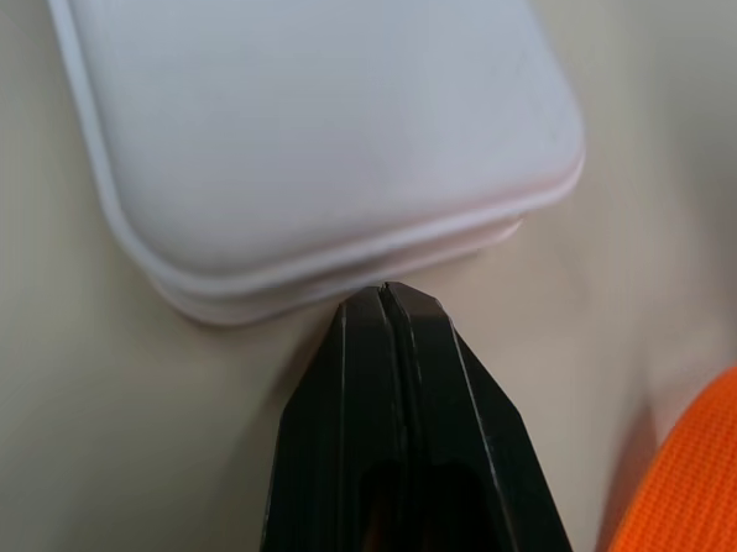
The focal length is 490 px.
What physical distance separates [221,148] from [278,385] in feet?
0.139

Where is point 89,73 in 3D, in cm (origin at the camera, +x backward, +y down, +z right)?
(-7.2, -3.1, -4.2)

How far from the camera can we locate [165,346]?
0.086m

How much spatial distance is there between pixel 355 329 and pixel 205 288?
0.071ft

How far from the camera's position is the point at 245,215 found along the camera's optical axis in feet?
0.224

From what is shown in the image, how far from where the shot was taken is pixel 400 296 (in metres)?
0.072

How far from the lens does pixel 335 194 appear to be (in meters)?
0.073

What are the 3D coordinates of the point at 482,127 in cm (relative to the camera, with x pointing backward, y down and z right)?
(-8.6, -2.6, 2.0)

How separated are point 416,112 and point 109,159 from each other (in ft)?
0.160

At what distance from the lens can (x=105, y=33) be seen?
0.072 meters

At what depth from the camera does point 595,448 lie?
0.338 feet

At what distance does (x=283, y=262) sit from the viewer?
0.070 meters

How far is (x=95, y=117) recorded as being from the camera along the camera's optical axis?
7.1cm

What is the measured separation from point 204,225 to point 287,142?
19 mm

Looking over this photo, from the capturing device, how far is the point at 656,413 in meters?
0.109

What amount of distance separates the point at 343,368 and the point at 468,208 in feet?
0.115

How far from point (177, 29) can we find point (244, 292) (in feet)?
0.143

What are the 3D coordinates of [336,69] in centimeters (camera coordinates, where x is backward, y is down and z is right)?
(-8.0, -3.4, -0.5)
